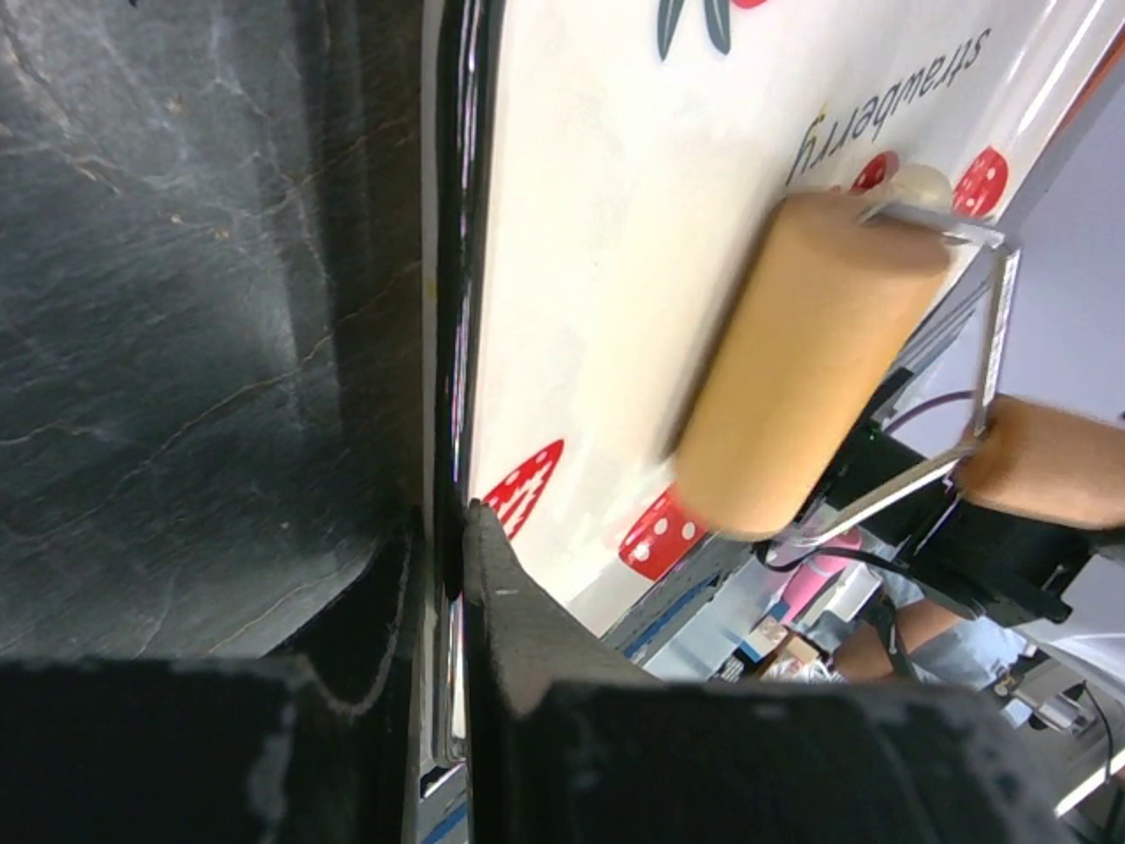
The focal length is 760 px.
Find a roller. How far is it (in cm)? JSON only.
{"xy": [804, 359], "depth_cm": 18.7}
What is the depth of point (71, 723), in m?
0.03
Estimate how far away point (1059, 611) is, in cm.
41.5
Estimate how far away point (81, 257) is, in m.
0.07
